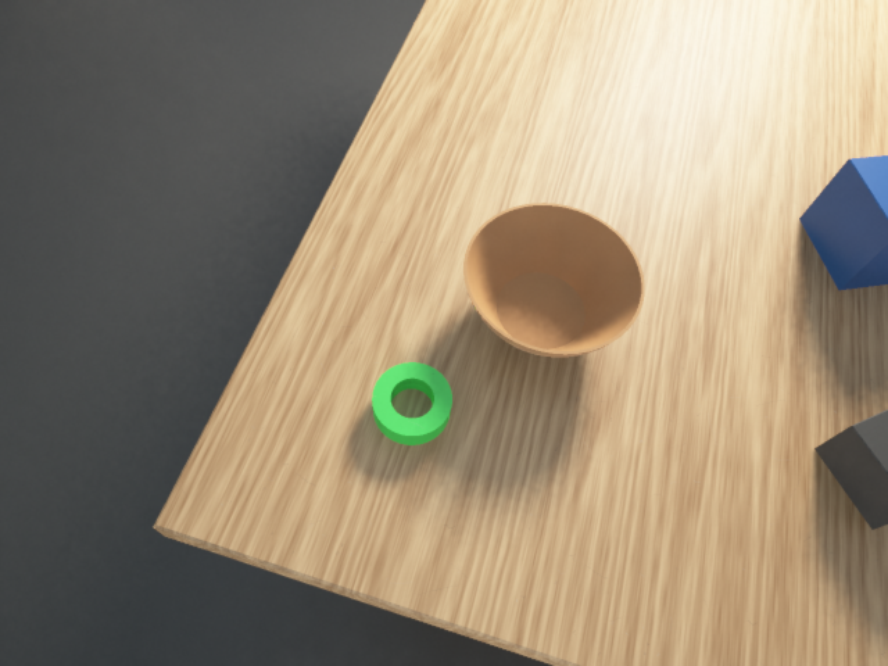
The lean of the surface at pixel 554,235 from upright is 30 deg.
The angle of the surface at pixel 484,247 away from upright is 26 deg.
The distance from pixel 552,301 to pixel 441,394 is 13.3 centimeters.
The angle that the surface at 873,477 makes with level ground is 90 deg.
